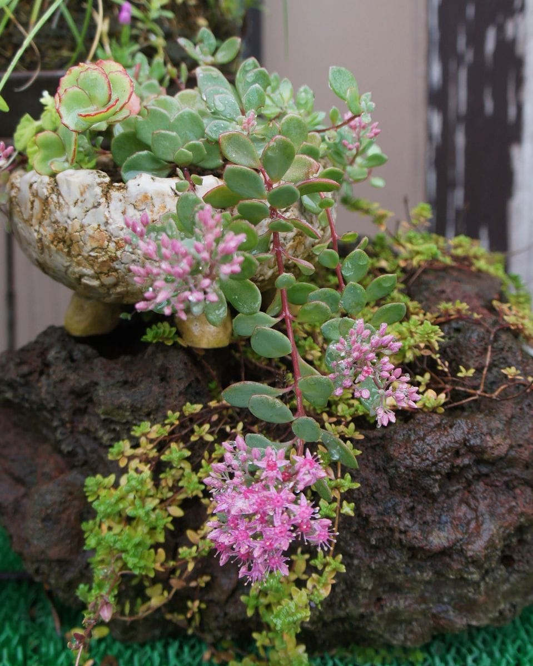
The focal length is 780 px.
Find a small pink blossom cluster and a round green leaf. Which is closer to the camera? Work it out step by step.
Small pink blossom cluster: at (263, 506), depth ≈ 29.4 cm
Round green leaf: at (247, 392), depth ≈ 33.5 cm
Compare the depths: 29.4 < 33.5
Closer to the camera: small pink blossom cluster
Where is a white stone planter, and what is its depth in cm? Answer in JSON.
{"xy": [99, 227], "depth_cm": 36.6}
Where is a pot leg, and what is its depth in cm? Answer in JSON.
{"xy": [90, 316], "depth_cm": 43.6}
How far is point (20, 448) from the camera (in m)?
0.463
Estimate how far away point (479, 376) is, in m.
0.416
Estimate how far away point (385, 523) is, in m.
0.372
